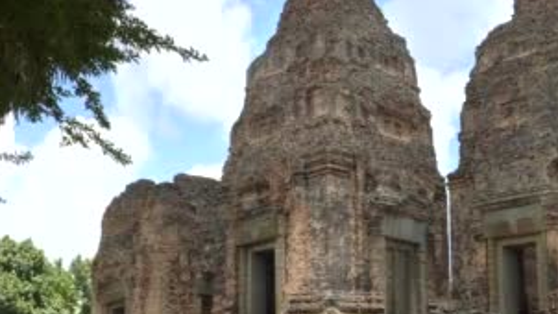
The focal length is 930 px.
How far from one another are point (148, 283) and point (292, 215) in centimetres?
601

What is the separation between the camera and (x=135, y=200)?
88.2 ft

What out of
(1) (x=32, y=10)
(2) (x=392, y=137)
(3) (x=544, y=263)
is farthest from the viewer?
(2) (x=392, y=137)

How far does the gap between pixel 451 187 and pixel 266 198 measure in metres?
4.33

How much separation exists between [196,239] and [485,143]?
898 cm

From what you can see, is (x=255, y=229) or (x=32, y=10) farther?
(x=255, y=229)

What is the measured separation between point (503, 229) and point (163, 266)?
9694 millimetres

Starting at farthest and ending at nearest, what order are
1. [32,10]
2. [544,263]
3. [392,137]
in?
[392,137], [544,263], [32,10]

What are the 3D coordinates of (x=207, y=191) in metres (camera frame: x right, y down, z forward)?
(-1.99, 0.97, 26.62)

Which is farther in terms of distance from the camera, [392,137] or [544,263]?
[392,137]

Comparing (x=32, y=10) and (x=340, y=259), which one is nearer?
(x=32, y=10)

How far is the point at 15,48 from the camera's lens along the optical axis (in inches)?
241

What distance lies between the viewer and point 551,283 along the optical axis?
18.4m

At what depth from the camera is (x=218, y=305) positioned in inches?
889

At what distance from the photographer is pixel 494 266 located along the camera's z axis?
64.5 feet

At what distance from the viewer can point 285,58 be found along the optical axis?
902 inches

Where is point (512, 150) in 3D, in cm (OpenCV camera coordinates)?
(502, -14, 1964)

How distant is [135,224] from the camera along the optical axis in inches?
1051

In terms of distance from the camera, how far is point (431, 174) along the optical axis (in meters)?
22.8

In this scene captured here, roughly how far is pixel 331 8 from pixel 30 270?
688 inches

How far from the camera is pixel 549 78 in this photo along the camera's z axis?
19.4 m

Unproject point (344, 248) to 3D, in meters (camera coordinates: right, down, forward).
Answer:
(1.43, 1.99, 20.22)

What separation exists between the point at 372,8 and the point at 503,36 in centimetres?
373
